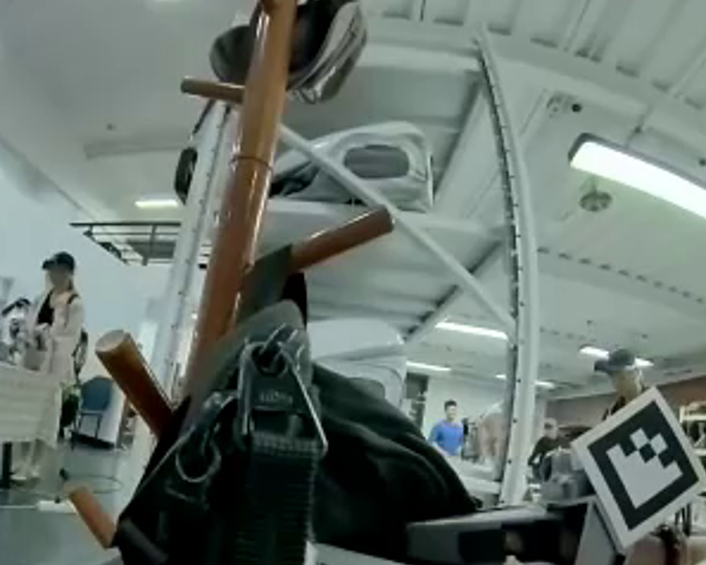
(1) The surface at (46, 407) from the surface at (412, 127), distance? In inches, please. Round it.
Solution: Close to 83 in.
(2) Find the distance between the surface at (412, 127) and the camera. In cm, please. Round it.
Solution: About 76 cm from the camera.
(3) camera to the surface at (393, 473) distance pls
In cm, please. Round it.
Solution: That's 20 cm.
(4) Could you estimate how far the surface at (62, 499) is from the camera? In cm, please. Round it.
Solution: 124 cm, roughly.
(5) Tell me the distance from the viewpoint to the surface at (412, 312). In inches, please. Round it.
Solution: 46 in.
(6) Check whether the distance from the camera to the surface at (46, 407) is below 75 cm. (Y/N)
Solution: N
